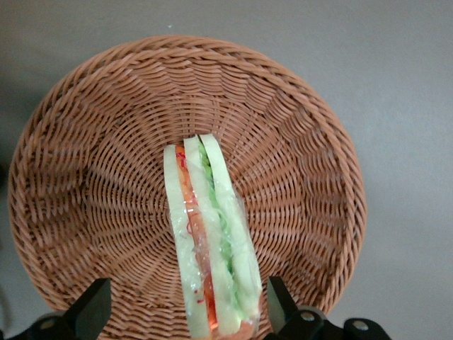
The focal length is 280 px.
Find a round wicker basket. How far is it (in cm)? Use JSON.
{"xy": [88, 212], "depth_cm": 26.5}
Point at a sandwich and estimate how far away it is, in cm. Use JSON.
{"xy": [221, 280], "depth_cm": 17.1}
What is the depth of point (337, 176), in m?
0.221
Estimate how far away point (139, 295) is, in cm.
28.3
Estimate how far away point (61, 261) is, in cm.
25.0
